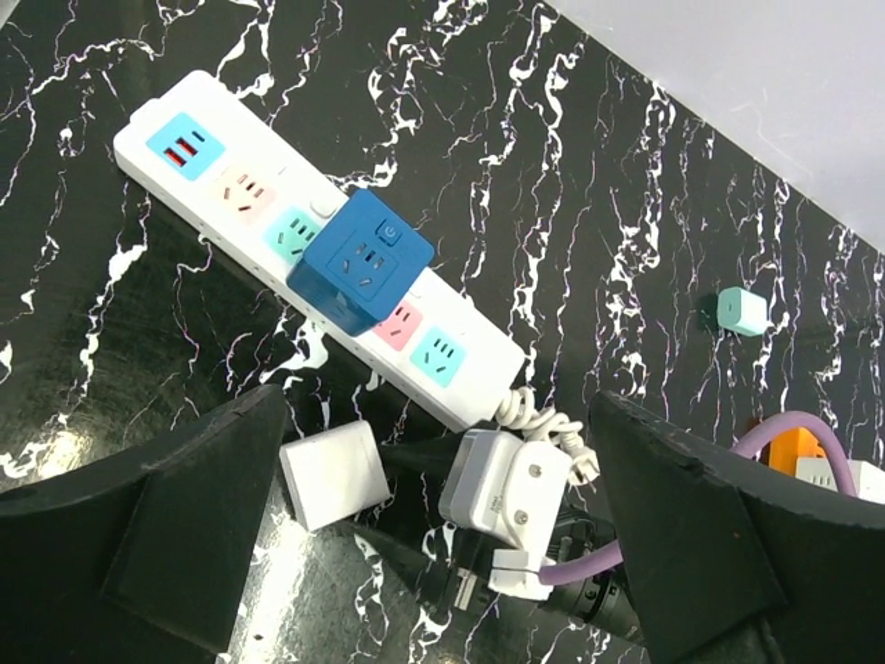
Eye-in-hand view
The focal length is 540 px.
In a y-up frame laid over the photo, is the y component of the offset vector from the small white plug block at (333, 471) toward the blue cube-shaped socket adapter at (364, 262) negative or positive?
Positive

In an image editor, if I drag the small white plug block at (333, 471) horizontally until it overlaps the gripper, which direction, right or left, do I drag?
Right

